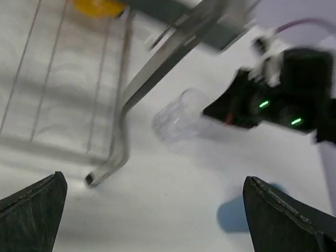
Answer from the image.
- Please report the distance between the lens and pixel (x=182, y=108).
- 26.8 in, roughly.
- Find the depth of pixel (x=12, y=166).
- The camera is 17.8 in from pixel (x=12, y=166).
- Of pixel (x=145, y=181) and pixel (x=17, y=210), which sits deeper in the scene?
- Pixel (x=145, y=181) lies farther out.
